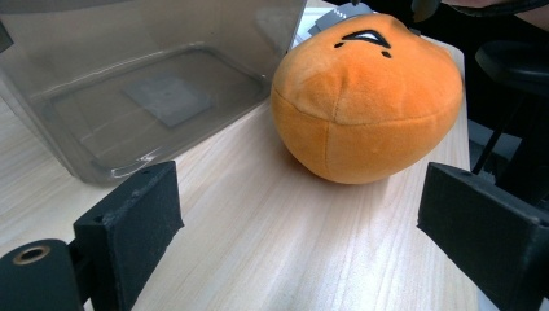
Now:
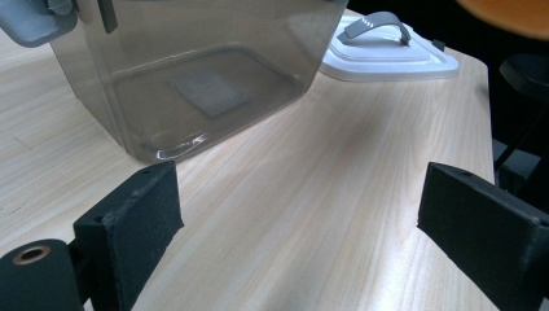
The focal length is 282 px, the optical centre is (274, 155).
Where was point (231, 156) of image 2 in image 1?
[191, 169]
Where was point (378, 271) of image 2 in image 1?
[348, 286]
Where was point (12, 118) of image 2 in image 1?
out of view
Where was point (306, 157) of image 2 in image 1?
[273, 164]
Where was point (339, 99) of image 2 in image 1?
hidden
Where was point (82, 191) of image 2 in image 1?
[19, 222]
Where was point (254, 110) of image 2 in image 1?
[214, 118]
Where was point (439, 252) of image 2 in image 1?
[413, 258]
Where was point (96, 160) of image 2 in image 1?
[38, 184]
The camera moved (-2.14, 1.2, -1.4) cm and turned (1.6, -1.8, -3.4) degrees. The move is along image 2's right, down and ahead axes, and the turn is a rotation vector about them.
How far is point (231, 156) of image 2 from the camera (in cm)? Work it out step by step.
Match in image 1: (191, 169)
Lens distortion: small
Without the rotation = (191, 169) rotated by (-1.6, 1.8, 3.4) degrees = (200, 172)
Disparity in x = 200 - 231 = -31 px
Pixels from centre = 200 - 274 = -74 px
Depth = (focal length × move right - pixels from centre × move ahead) / disparity = (282 × (-2.14) - (-74) × (-1.4)) / (-31) = (-603.48 - 103.6) / (-31) = -707.08 / (-31) = 22.8 cm
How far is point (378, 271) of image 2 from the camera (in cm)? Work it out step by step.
Match in image 1: (348, 286)
Lens distortion: small
Without the rotation = (348, 286) rotated by (-1.6, 1.8, 3.4) degrees = (350, 301)
Disparity in y = 301 - 271 = 30 px
Pixels from centre = 301 - 155 = 146 px
Depth = (focal length × move down - pixels from centre × move ahead) / disparity = (282 × 1.2 - 146 × (-1.4)) / 30 = (338.4 - (-204.4)) / 30 = 542.8 / 30 = 18.1 cm
